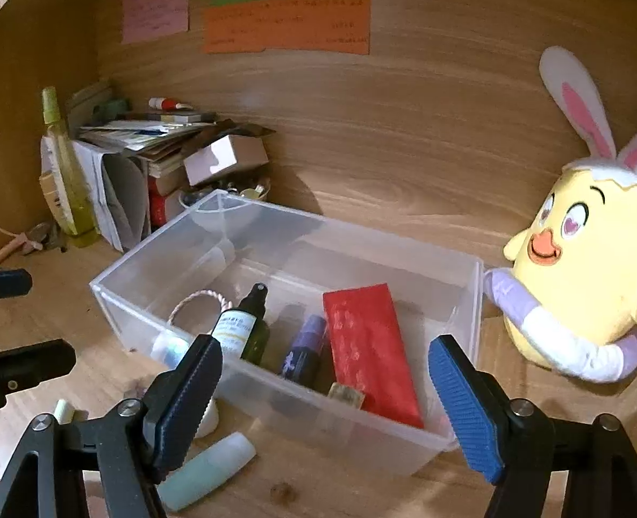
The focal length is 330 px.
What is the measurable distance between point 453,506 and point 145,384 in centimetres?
24.2

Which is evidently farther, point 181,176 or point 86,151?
point 181,176

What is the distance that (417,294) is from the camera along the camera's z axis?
0.284m

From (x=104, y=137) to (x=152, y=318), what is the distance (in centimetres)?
26.5

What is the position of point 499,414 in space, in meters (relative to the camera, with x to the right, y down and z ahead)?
(0.044, 0.038, 0.066)

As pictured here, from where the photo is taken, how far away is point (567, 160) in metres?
0.251

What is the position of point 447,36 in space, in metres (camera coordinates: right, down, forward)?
(0.120, -0.208, 0.242)

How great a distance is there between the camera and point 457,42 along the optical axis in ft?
0.792

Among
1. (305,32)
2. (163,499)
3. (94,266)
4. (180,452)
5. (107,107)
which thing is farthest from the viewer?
(107,107)

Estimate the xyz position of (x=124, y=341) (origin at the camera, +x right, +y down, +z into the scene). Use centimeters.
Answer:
(-16.6, 7.1, 24.4)

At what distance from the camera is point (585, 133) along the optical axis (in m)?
0.208

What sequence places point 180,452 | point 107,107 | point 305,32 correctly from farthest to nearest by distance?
point 107,107
point 305,32
point 180,452

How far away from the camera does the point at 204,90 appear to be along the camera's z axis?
375 millimetres

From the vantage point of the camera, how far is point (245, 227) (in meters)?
0.325

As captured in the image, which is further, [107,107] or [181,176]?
[107,107]

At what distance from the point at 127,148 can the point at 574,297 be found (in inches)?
16.44

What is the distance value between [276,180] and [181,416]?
1.191 ft

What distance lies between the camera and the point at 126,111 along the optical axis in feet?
1.422

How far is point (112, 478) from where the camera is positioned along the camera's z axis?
4.6cm

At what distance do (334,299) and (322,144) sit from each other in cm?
18.4

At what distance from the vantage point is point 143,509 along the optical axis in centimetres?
4.1

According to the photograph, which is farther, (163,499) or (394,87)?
(394,87)

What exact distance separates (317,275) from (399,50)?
9.35 inches
